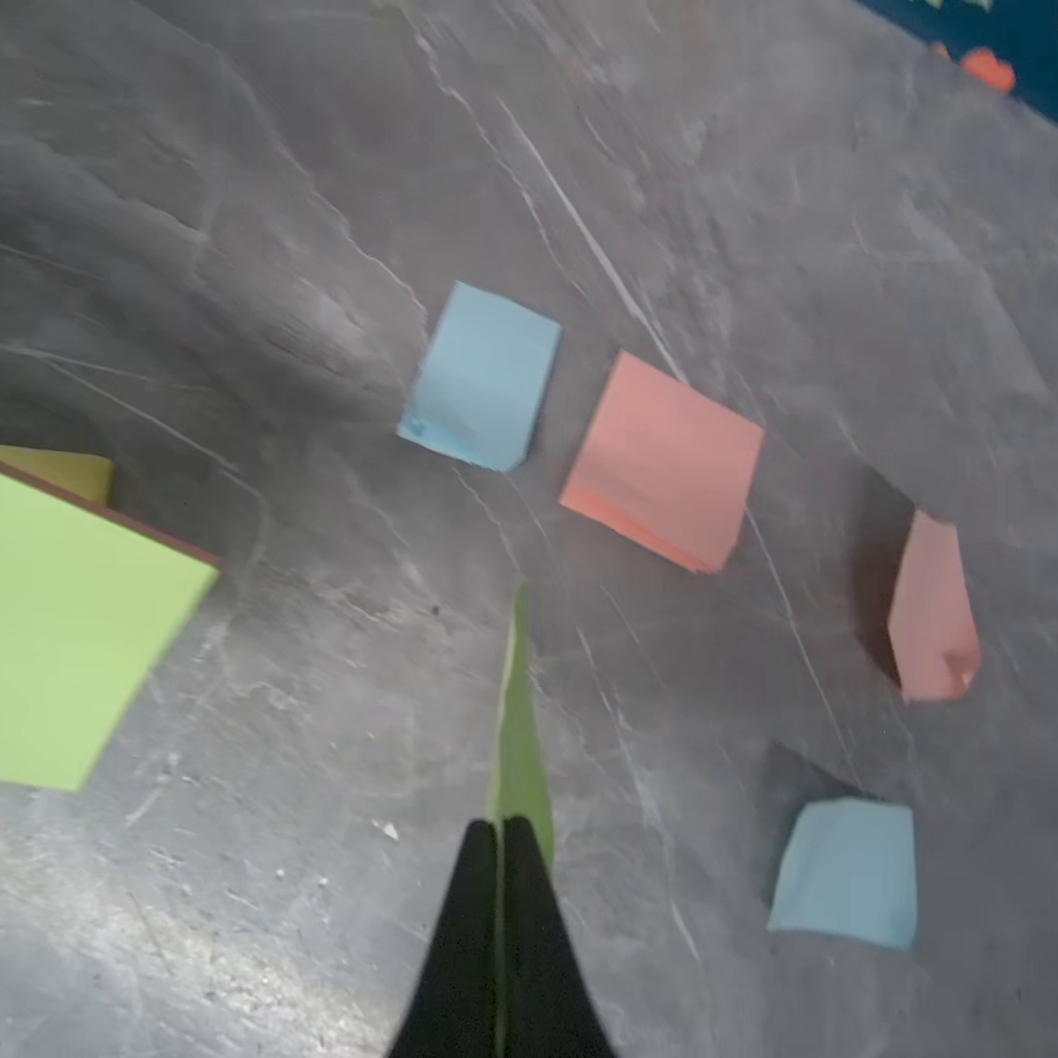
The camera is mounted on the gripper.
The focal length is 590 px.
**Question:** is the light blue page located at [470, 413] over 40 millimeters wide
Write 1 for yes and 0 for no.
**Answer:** 1

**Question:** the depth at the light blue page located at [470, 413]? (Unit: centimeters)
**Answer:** 25.1 centimeters

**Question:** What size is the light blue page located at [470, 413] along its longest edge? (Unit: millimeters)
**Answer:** 75 millimeters

